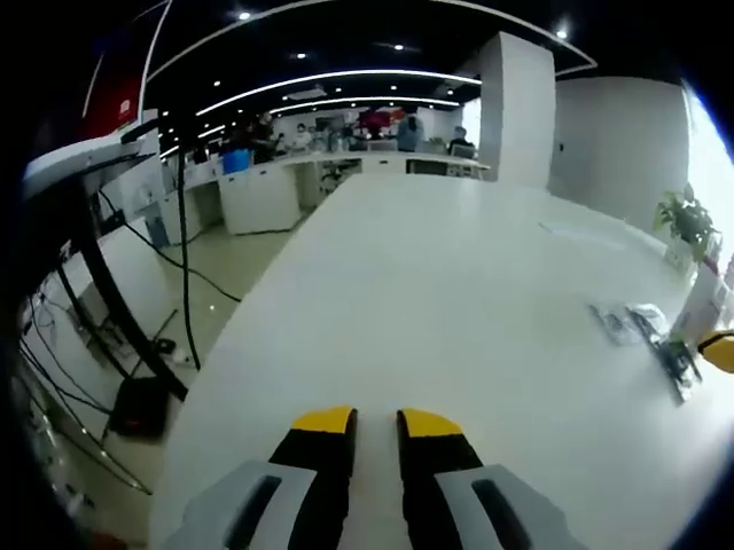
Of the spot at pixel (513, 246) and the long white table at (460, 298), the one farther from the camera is the spot at pixel (513, 246).
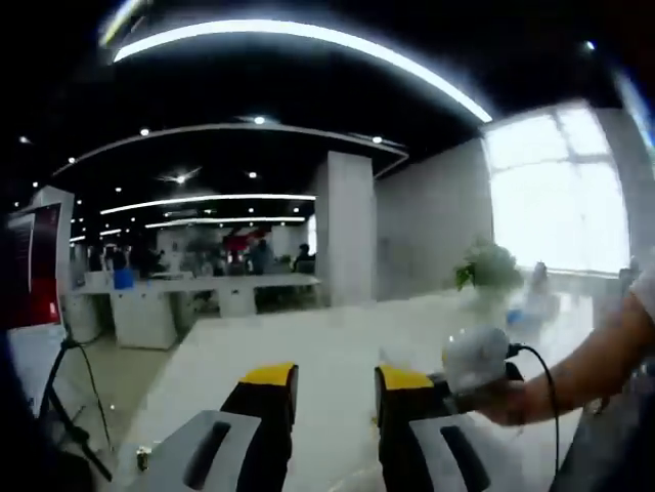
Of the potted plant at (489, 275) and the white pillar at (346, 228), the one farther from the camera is the white pillar.
